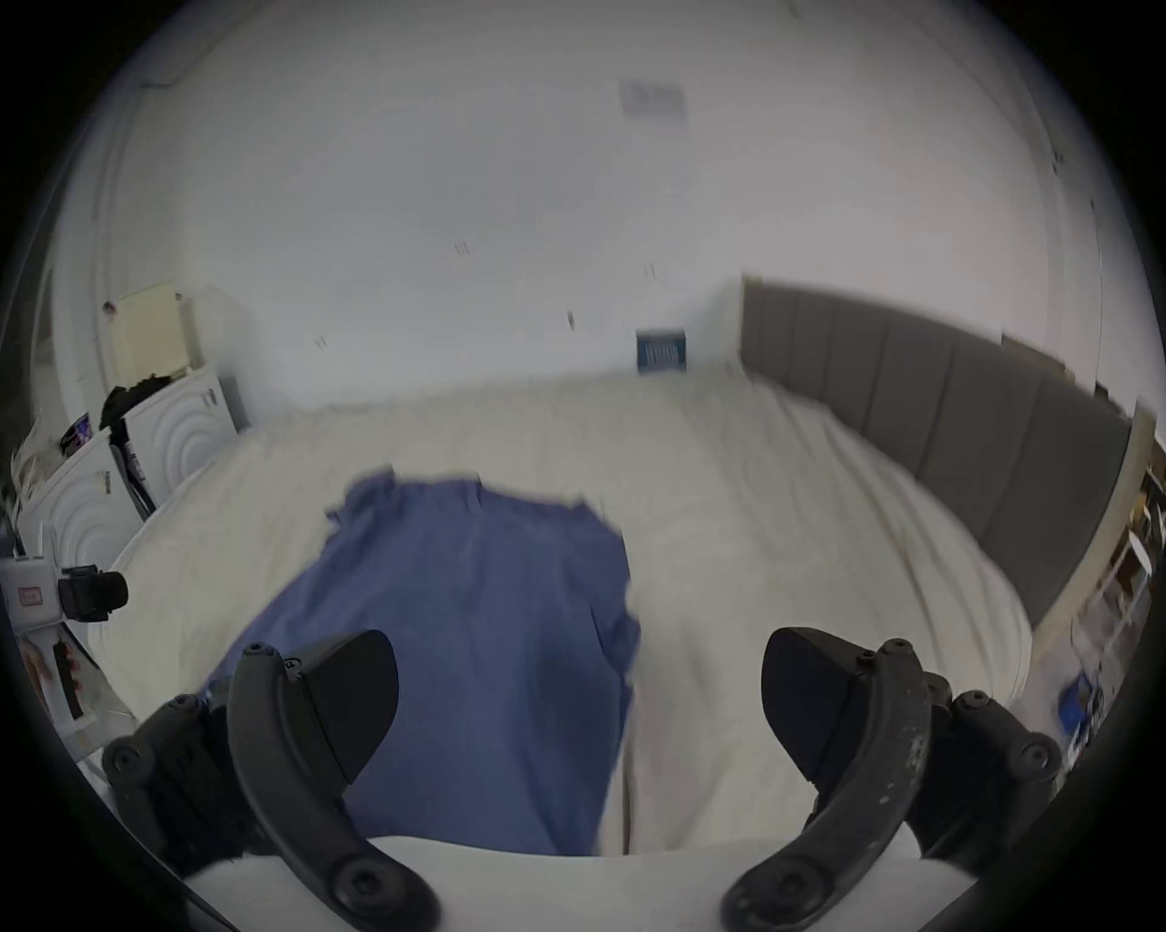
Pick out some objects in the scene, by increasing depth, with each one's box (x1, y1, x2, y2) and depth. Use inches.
blue shirt: [210, 473, 639, 855], 12.3 in
dark blue box: [636, 329, 686, 373], 45.2 in

